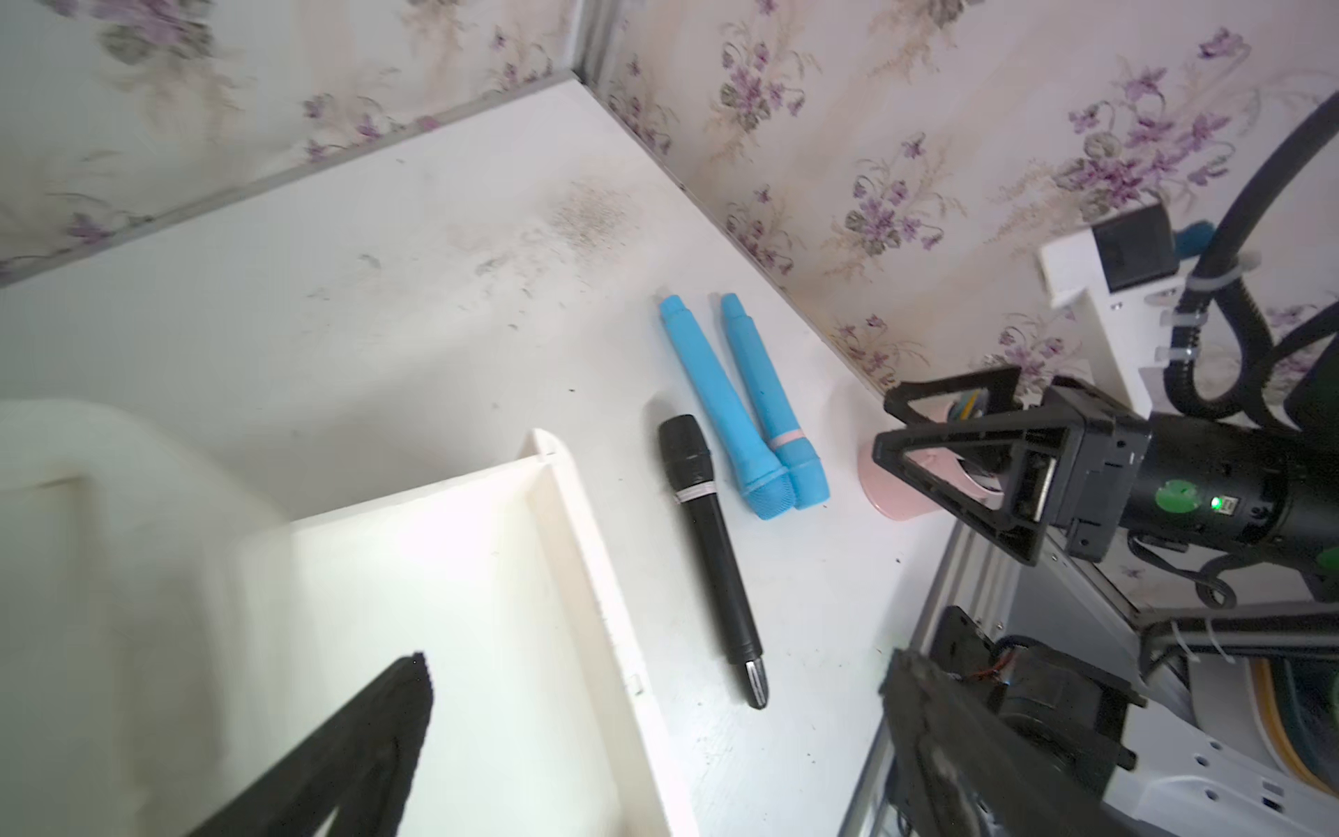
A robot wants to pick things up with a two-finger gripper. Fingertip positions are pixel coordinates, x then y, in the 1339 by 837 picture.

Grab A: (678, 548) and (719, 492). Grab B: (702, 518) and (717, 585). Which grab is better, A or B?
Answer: A

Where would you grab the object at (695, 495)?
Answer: [[682, 557], [736, 545]]

